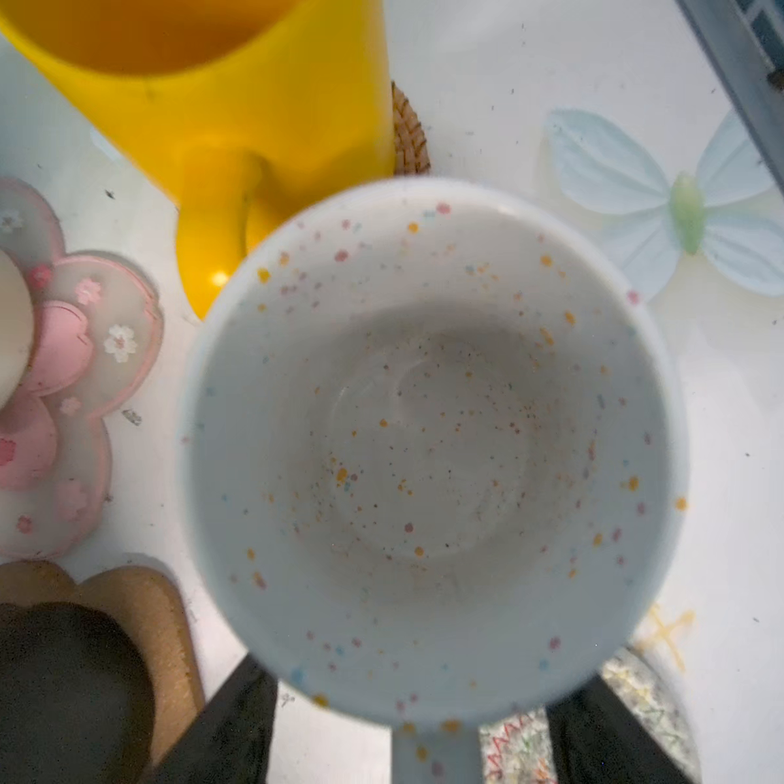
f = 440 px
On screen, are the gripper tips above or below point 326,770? The gripper tips appear above point 326,770 in the image.
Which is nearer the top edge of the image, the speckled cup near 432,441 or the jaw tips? The speckled cup near 432,441 is nearer the top of the image than the jaw tips.
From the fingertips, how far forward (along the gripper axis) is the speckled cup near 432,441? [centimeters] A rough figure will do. Around 9cm forward.
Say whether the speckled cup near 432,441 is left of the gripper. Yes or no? no
